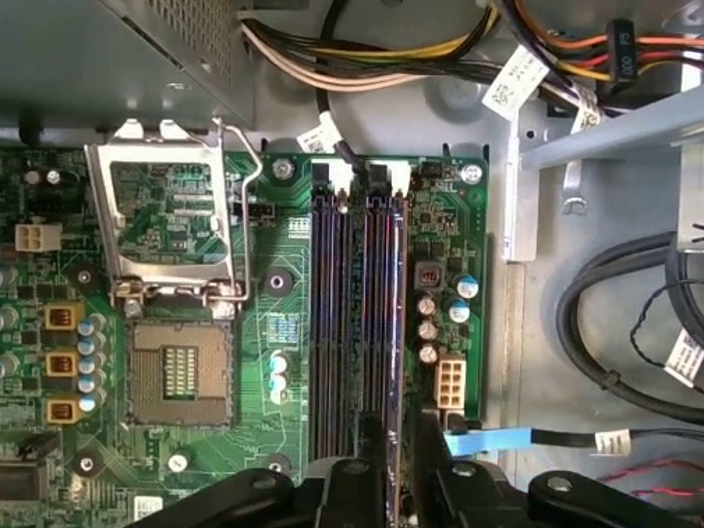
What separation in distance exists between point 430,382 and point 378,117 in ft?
0.35

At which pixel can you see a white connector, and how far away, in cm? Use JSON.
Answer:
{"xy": [448, 382], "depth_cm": 20.7}

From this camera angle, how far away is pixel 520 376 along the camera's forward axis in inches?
9.18

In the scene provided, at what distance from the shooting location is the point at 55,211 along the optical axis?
0.678 feet

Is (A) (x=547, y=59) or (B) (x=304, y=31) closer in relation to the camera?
(A) (x=547, y=59)

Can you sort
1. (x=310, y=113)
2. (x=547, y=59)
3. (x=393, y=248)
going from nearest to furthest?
1. (x=547, y=59)
2. (x=393, y=248)
3. (x=310, y=113)

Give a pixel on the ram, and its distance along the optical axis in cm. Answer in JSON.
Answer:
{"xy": [396, 336], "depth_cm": 20.0}

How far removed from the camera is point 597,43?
18.7 centimetres

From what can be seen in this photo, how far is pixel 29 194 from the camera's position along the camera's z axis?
211mm

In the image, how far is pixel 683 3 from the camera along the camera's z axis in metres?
0.17

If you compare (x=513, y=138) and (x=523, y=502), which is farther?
(x=513, y=138)

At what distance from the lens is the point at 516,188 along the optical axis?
21.6 cm

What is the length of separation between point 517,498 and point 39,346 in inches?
7.54

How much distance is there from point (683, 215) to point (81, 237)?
8.38 inches

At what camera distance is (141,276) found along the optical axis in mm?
208

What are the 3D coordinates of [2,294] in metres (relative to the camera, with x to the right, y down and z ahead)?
(-0.136, 0.012, 0.214)

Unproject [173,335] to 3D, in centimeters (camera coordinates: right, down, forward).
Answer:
(-6.9, 2.8, 21.4)

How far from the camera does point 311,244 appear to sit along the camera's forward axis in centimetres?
20.7

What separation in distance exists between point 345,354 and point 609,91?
0.13m
